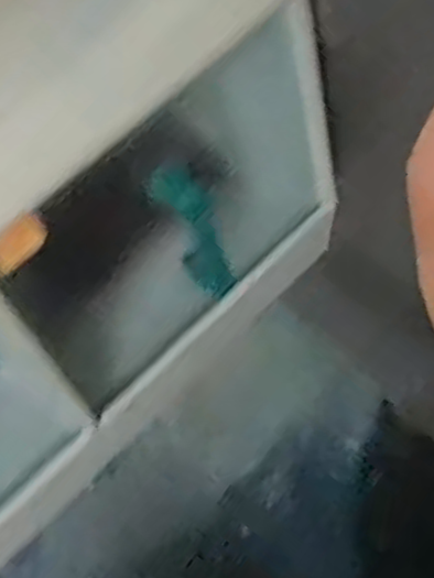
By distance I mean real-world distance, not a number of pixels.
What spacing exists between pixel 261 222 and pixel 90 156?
26.8 cm

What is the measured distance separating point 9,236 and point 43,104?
0.356 ft

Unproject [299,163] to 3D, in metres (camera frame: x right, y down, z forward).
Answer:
(0.080, -0.123, 0.806)

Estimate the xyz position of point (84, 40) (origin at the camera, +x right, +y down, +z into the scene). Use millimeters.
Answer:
(-96, -181, 607)

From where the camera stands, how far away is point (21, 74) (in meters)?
0.602

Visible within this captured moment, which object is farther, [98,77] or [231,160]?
[231,160]

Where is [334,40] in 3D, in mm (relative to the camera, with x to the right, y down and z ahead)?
(106, -225, 741)

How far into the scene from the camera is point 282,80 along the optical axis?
749mm

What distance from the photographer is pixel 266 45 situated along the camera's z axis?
0.727 meters

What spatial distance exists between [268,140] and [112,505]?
2.536ft

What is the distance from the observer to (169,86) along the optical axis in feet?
2.044

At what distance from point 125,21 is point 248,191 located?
272 mm

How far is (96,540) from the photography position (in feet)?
4.464

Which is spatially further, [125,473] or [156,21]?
[125,473]

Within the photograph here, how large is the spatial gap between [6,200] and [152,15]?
0.575 feet

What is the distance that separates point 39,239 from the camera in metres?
0.579

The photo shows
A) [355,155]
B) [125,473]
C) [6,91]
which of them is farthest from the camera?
[125,473]

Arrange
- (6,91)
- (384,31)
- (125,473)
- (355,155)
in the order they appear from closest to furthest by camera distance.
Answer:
(6,91)
(384,31)
(355,155)
(125,473)

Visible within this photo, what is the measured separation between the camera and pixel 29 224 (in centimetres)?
57.5

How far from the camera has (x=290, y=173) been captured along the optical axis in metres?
0.817

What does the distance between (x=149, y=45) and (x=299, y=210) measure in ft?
0.915

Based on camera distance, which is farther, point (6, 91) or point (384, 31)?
point (384, 31)

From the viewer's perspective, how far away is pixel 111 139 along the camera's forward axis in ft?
2.066
